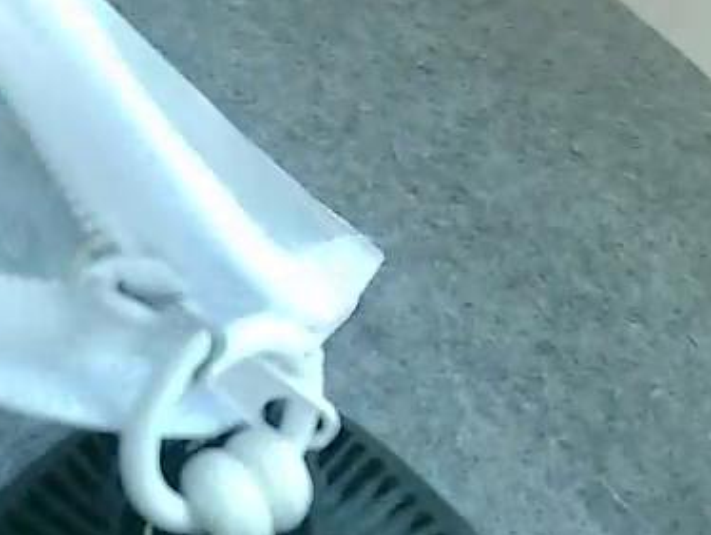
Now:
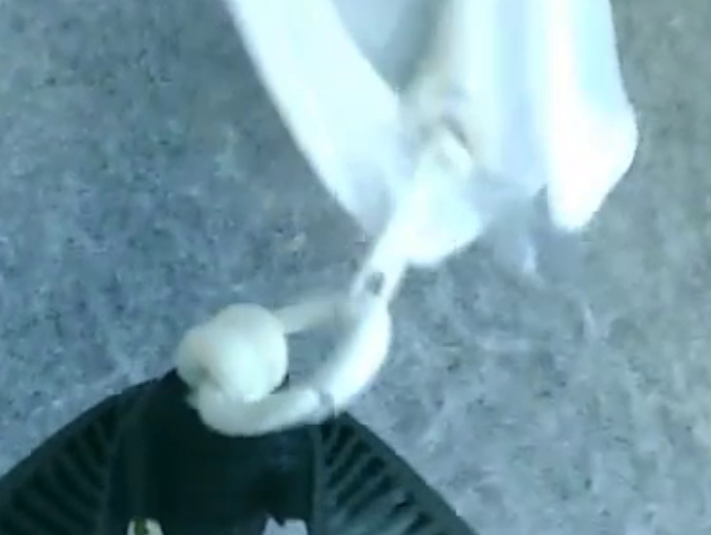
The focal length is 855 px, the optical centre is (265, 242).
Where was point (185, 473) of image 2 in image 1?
moved
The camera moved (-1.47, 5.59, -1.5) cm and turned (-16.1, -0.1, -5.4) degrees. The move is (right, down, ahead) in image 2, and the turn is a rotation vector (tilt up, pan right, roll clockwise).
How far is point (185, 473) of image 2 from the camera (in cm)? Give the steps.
Match in image 1: it moved, so can't triangulate
Depth by eye ≈ 11.0 cm
